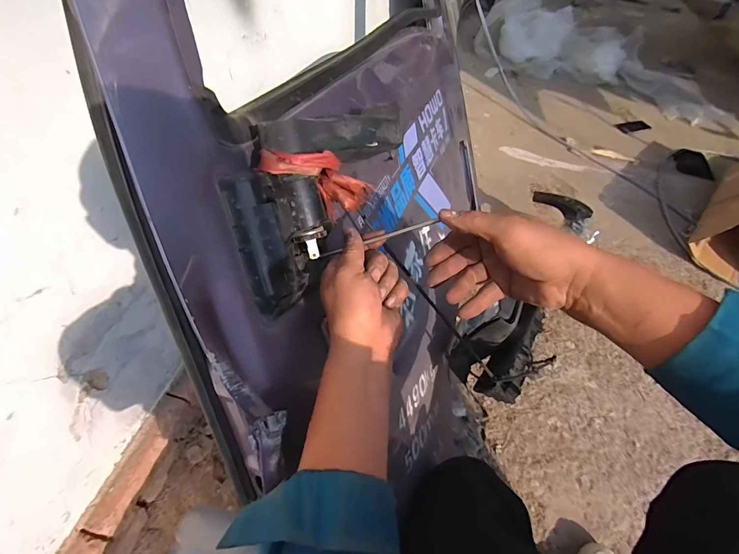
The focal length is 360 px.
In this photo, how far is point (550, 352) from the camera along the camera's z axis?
40.18 inches

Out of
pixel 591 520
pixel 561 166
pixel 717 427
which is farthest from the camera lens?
pixel 561 166

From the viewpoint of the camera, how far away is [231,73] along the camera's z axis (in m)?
0.758

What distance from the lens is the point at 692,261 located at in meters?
1.254

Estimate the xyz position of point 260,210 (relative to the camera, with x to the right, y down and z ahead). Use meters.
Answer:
(-0.101, -0.061, 0.336)

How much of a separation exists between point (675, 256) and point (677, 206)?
29.9cm

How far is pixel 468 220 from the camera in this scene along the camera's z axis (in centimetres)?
33.9

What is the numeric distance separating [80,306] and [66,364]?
8.8cm

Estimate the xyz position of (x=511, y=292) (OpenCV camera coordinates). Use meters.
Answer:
(0.151, 0.017, 0.387)

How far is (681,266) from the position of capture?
1258 millimetres

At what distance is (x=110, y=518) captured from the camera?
64.5cm

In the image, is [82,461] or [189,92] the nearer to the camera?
[189,92]

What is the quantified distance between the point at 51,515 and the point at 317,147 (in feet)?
2.283

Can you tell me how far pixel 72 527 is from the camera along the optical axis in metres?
0.607

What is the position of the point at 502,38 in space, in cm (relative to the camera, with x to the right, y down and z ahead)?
(78.0, -139.6, 213.7)

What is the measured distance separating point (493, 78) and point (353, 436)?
221.8cm

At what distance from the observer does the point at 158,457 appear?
2.379 ft

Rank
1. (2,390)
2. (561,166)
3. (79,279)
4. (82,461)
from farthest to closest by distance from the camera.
(561,166)
(82,461)
(79,279)
(2,390)

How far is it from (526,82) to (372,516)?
89.07 inches

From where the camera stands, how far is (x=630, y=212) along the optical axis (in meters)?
1.417

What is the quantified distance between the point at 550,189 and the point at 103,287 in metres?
1.517

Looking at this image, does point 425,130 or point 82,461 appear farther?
point 425,130

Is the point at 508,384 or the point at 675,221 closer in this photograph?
the point at 508,384
